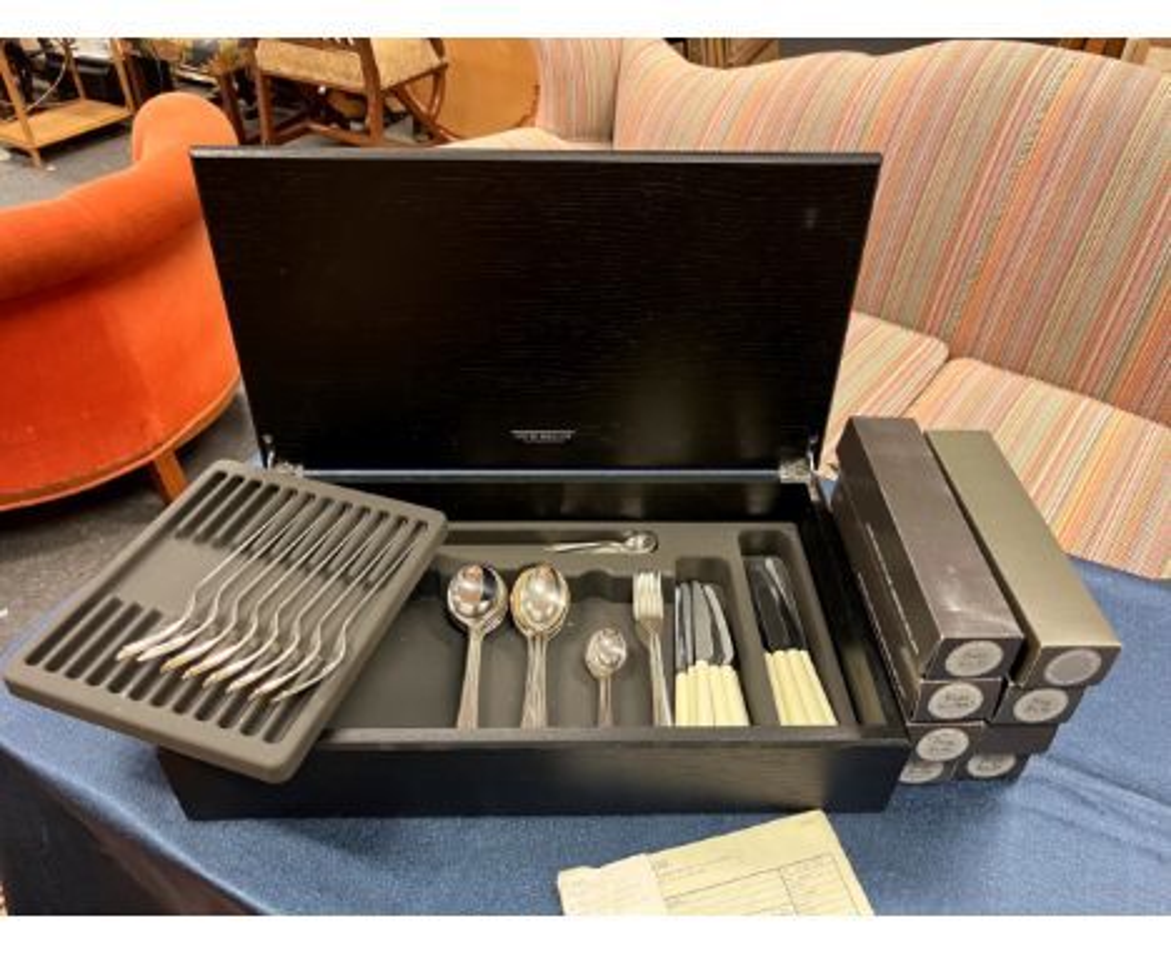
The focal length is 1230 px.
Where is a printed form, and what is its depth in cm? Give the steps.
Location: (726, 877)
Endpoints: (559, 889), (849, 867)
Size in the image = sqrt((849 - 559)**2 + (889 - 867)**2) = 291 px
Real size ~ 16.5 cm
Depth = focal length * real size / size in the image = 1230 * 16.5 / 291 = 69.7 cm
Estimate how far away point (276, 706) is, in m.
0.671
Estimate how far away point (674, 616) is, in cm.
83.9
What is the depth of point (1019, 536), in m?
0.738
